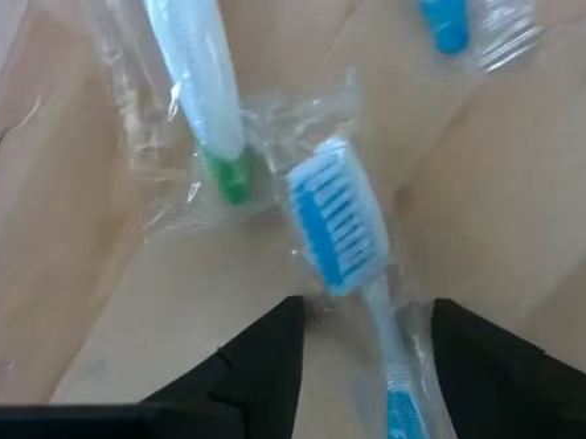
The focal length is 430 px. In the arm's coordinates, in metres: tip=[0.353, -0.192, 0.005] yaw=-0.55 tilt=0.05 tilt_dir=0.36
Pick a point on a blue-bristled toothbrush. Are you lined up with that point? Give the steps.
Blue-bristled toothbrush: pixel (344, 251)
Where the gripper would land: (366, 314)
Error right in the image: about -0.006 m
Error up in the image: about 0.020 m
Image right, in the arm's axes = (cos(yaw), sin(yaw)) = (cos(-0.55), sin(-0.55)) = (0.853, -0.523)
Image up, in the arm's axes = (-sin(yaw), cos(yaw)) = (0.523, 0.853)
Move = error right * image right + error up * image up = -0.006 * (0.853, -0.523) + 0.020 * (0.523, 0.853) = (0.005, 0.020) m
Goal = tip + move = (0.353, -0.192) + (0.005, 0.020) = (0.358, -0.172) m
Distance to move = sqrt(0.005^2 + 0.020^2) = 0.021 m
Lined up (within 0.02 m)? 0.021 >= 0.02, so no
